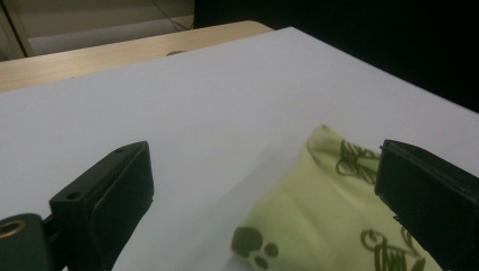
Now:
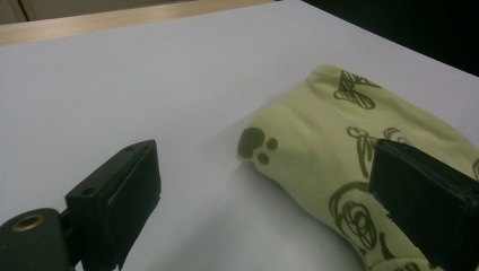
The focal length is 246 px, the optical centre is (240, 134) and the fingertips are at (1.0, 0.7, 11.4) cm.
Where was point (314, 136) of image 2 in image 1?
[322, 245]
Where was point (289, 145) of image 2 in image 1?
[292, 256]
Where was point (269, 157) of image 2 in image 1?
[269, 264]
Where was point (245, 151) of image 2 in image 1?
[241, 250]
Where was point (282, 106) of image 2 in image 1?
[283, 195]
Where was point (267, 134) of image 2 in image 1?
[265, 237]
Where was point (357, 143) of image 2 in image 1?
[375, 261]
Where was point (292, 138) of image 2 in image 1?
[295, 246]
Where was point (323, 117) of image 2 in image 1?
[331, 216]
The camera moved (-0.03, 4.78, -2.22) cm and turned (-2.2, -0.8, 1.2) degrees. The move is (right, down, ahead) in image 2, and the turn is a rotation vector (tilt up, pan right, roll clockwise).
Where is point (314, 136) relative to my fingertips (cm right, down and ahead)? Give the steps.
In image 1: (322, 245)
Lens distortion: small
Without the rotation = (322, 245) rotated by (2.2, 0.8, -1.2) degrees = (327, 233)
Shift in y = 233 - 136 = 97 px
Pixels from centre = 233 - 134 = 99 px
Depth = (focal length * move down - pixels from centre * move ahead) / shift = (246 * 4.78 - 99 * (-2.22)) / 97 = (1175.88 - (-219.78)) / 97 = 1395.66 / 97 = 14.4 cm
Right of the camera = (x - centre x) * depth / focal length = (314 - 240) * 14.4 / 246 = 4.3 cm
Down from the camera = (y - centre y) * depth / focal length = (136 - 134) * 14.4 / 246 = 0.1 cm
From the fingertips = (right, down, depth) - fingertips = (4.3, 0.1, 14.4) - (1.0, 0.7, 11.4) = (3.3, -0.6, 3.0) cm
Between the fingers? no
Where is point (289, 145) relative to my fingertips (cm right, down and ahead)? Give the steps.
In image 1: (292, 256)
Lens distortion: small
Without the rotation = (292, 256) rotated by (2.2, 0.8, -1.2) degrees = (297, 244)
Shift in y = 244 - 145 = 99 px
Pixels from centre = 244 - 134 = 110 px
Depth = (focal length * move down - pixels from centre * move ahead) / shift = (246 * 4.78 - 110 * (-2.22)) / 99 = (1175.88 - (-244.2)) / 99 = 1420.08 / 99 = 14.3 cm
Right of the camera = (x - centre x) * depth / focal length = (289 - 240) * 14.3 / 246 = 2.8 cm
Down from the camera = (y - centre y) * depth / focal length = (145 - 134) * 14.3 / 246 = 0.6 cm
From the fingertips = (right, down, depth) - fingertips = (2.8, 0.6, 14.3) - (1.0, 0.7, 11.4) = (1.8, -0.1, 2.9) cm
Between the fingers? no
